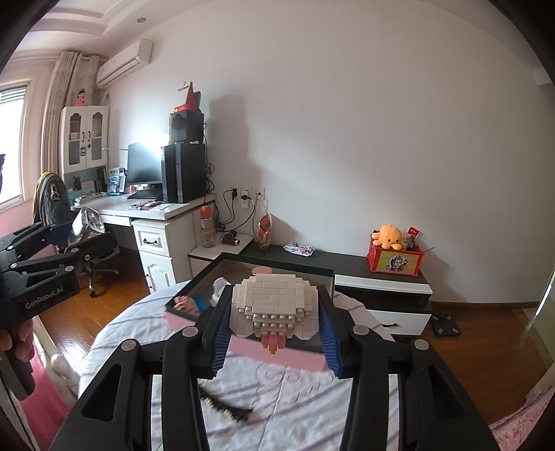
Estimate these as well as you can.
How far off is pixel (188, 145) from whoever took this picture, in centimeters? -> approx. 113.9 cm
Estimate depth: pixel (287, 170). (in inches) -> approx. 51.5 in
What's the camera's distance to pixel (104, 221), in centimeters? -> approx. 116.5 cm
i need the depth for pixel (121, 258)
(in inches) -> approx. 75.7 in
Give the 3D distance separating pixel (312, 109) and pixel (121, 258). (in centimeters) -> approx. 231.3 cm
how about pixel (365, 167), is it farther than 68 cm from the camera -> yes
